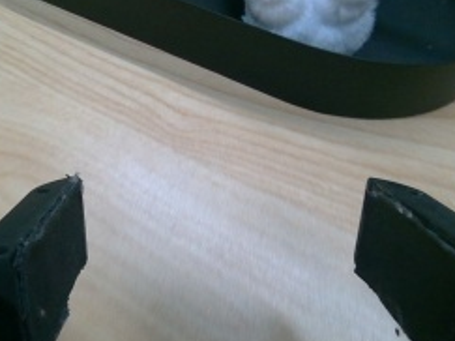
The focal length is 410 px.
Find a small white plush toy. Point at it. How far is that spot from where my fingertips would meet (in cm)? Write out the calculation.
Where the fingertips would meet: at (220, 212), depth ≈ 11.2 cm
Small white plush toy: at (309, 0), depth ≈ 16.7 cm
Forward = object depth - fingertip depth = 16.7 - 11.2 = 5.5 cm
Right of the fingertips ≈ 4.1 cm
Down from the fingertips ≈ -8.4 cm
Total distance = √(forward² + right² + down²) = √(5.5² + 4.1² + (-8.4)²) = 10.8 cm
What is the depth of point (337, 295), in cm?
13.0
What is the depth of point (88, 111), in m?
0.170
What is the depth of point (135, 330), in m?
0.123
